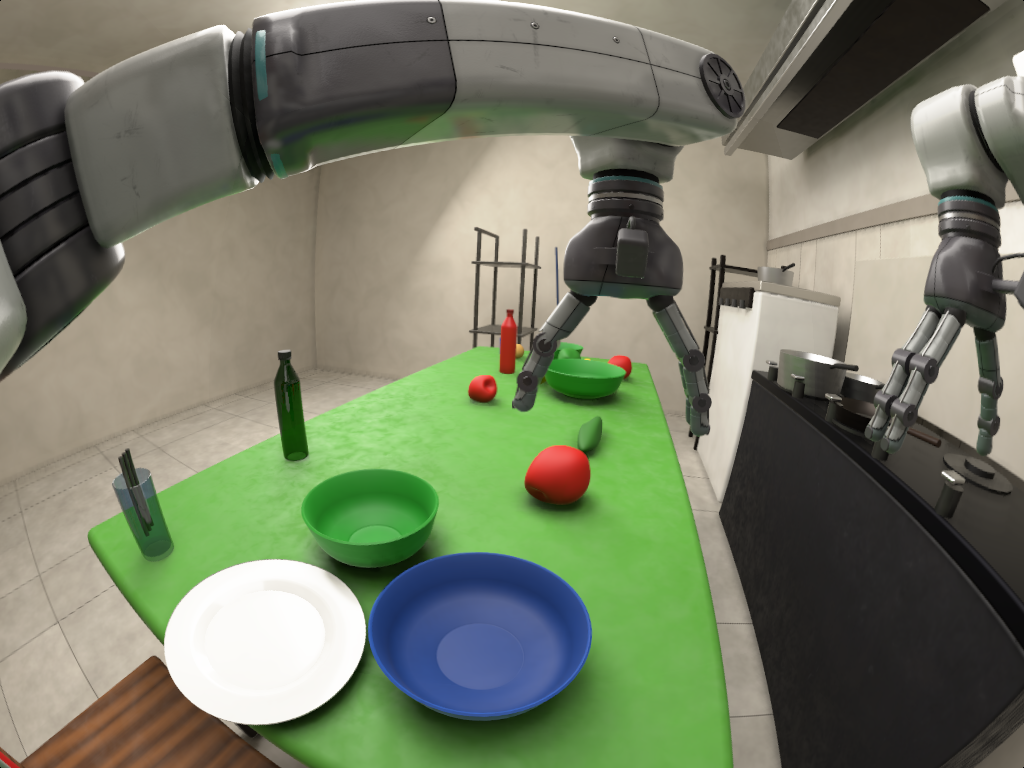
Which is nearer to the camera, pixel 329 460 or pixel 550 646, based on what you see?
pixel 550 646

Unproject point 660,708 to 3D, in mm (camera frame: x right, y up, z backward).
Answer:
(150, -328, -272)

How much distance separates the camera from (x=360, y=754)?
8.27 inches

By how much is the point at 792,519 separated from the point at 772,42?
2176mm

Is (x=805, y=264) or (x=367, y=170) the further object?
(x=367, y=170)

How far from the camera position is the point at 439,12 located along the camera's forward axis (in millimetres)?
100

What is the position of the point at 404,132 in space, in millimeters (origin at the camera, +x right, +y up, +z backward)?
(-46, 106, -135)

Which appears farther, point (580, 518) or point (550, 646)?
point (580, 518)

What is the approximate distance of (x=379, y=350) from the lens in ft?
14.724

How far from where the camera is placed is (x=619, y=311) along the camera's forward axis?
11.922 ft

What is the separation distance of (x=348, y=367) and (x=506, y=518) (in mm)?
4597

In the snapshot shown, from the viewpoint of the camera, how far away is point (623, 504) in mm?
673

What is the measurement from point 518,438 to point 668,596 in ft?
1.903

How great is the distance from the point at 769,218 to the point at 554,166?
2.232m

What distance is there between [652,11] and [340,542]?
3.191 metres

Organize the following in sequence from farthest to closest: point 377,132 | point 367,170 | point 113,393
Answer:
point 367,170, point 113,393, point 377,132

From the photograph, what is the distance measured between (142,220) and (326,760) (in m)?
0.409

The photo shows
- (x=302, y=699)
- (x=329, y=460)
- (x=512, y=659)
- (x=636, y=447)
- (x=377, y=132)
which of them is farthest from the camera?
(x=636, y=447)

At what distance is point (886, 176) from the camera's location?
1127mm

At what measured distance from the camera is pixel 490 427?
1025 millimetres

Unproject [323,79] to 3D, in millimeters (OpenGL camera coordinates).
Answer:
(-65, 106, -93)

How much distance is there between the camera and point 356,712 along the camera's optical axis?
0.255m

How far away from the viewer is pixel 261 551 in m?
0.456
